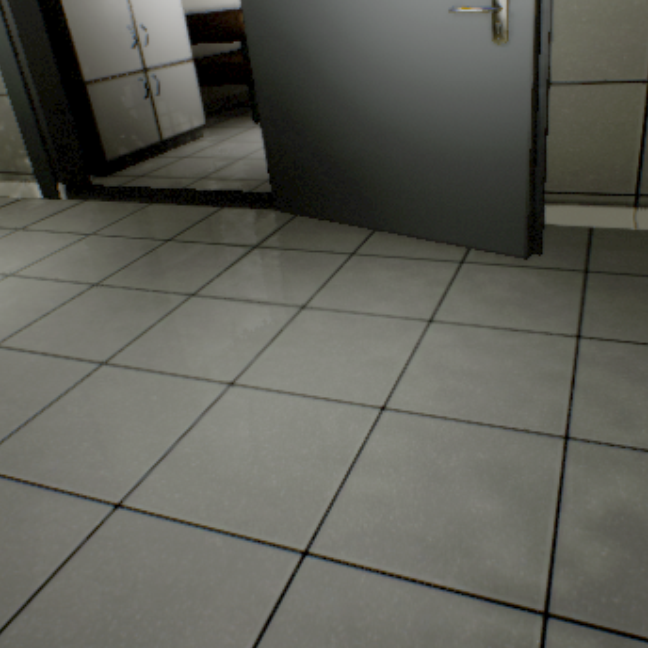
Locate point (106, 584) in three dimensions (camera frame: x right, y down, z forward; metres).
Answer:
(-0.44, 0.53, 1.36)

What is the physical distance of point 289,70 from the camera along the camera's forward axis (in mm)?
2729

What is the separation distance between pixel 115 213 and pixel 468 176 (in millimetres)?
2166

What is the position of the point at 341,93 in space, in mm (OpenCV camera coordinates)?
(89, -1027, 2589)

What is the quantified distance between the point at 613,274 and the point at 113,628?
77.3 inches

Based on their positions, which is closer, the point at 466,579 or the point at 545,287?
the point at 466,579

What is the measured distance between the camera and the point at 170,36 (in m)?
4.68

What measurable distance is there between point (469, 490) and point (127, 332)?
56.4 inches

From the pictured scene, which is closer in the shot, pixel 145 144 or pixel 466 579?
pixel 466 579

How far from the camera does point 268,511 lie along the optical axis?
57.7 inches

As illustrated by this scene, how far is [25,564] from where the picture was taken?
1447 mm

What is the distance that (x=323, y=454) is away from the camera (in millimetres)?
1600

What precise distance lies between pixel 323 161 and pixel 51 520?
1.91 m

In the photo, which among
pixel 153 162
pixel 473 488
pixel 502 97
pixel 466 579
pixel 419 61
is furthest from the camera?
pixel 153 162

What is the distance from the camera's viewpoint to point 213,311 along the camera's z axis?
2376 millimetres

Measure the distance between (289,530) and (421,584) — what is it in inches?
12.8

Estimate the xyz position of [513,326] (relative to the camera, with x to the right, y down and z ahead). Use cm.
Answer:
(65, 0, 200)

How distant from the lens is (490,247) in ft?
8.04

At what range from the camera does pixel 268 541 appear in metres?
1.39

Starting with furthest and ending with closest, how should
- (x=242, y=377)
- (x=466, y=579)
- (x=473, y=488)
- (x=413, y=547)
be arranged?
(x=242, y=377) → (x=473, y=488) → (x=413, y=547) → (x=466, y=579)

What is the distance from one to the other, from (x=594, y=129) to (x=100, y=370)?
7.13 feet

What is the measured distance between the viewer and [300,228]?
3049mm

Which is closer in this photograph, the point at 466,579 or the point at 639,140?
the point at 466,579
